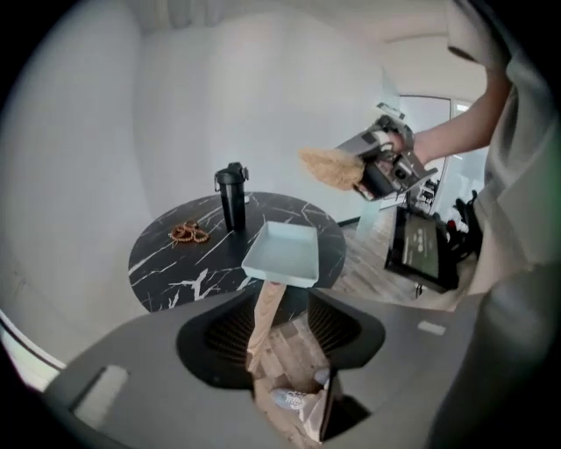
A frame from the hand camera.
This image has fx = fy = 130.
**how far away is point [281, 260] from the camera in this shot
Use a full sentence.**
Point [281, 260] lies at roughly 32.7 centimeters from the camera.

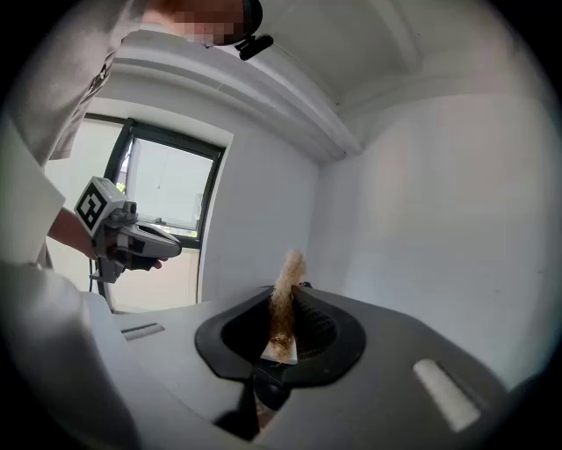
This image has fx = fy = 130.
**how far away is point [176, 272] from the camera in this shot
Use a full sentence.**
Point [176, 272] lies at roughly 103.6 centimeters from the camera.

